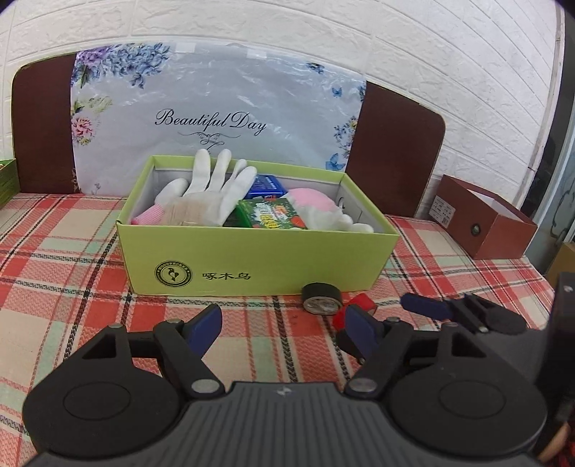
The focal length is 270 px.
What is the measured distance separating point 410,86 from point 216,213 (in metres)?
0.43

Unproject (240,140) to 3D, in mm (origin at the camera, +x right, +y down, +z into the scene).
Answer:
(-67, -160, 392)

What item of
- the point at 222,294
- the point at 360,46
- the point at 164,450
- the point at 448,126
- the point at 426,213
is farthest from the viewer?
the point at 426,213

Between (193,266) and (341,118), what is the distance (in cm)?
33.5

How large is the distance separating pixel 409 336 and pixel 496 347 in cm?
12.8

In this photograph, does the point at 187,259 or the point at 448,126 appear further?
the point at 448,126

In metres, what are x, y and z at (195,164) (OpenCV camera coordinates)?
(-0.112, -0.099, 0.314)

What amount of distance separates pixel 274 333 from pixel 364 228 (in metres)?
0.14

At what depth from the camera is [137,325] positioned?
21.3 cm

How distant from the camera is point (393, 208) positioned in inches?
20.87

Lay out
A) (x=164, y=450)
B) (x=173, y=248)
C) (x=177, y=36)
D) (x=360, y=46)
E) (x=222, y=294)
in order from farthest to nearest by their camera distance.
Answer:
1. (x=360, y=46)
2. (x=177, y=36)
3. (x=222, y=294)
4. (x=173, y=248)
5. (x=164, y=450)

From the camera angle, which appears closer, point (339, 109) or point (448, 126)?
point (339, 109)

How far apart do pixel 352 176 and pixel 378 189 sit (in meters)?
0.07

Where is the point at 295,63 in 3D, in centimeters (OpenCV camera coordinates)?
(1.8, -27.3, 33.9)

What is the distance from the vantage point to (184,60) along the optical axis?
0.30 m

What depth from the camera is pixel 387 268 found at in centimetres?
36.9

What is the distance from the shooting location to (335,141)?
42.3 cm

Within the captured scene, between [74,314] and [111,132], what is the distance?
286 mm

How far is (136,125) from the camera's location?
33.7 cm

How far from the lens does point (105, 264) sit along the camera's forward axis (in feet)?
0.84

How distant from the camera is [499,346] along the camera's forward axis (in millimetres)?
137

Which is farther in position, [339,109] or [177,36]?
[339,109]

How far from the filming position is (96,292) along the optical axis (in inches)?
8.83
